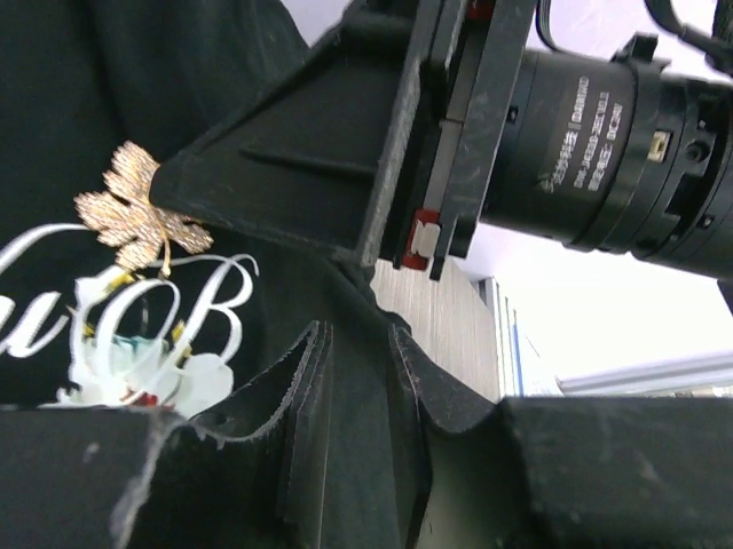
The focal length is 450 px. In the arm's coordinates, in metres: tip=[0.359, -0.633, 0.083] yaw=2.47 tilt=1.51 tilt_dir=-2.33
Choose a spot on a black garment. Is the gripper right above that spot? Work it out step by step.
Black garment: at (100, 73)
Spot straight below the gripper: (253, 366)
Gap right in the image ≈ -0.088 m
Gap up in the image ≈ 0.076 m
Image right, in the arm's axes = (cos(yaw), sin(yaw)) = (cos(2.47), sin(2.47)) = (-0.783, 0.622)
Image up, in the arm's axes = (-sin(yaw), cos(yaw)) = (-0.622, -0.783)
Move = gap right × image right + gap up × image up = -0.088 × (-0.783, 0.622) + 0.076 × (-0.622, -0.783) = (0.022, -0.114) m
New position = tip + move = (0.359, -0.633) + (0.022, -0.114) = (0.381, -0.747) m
Length of the move = √(0.022² + (-0.114)²) = 0.116 m
Lined up (within 0.02 m)? 0.116 ≥ 0.02, so no
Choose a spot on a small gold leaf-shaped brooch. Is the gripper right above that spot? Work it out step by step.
Small gold leaf-shaped brooch: at (128, 223)
Spot straight below the gripper: (253, 366)
Gap right in the image ≈ -0.061 m
Gap up in the image ≈ 0.029 m
Image right, in the arm's axes = (cos(yaw), sin(yaw)) = (cos(2.47), sin(2.47)) = (-0.783, 0.622)
Image up, in the arm's axes = (-sin(yaw), cos(yaw)) = (-0.622, -0.783)
Move = gap right × image right + gap up × image up = -0.061 × (-0.783, 0.622) + 0.029 × (-0.622, -0.783) = (0.030, -0.061) m
New position = tip + move = (0.359, -0.633) + (0.030, -0.061) = (0.389, -0.694) m
Length of the move = √(0.030² + (-0.061)²) = 0.068 m
Lined up (within 0.02 m)? 0.068 ≥ 0.02, so no
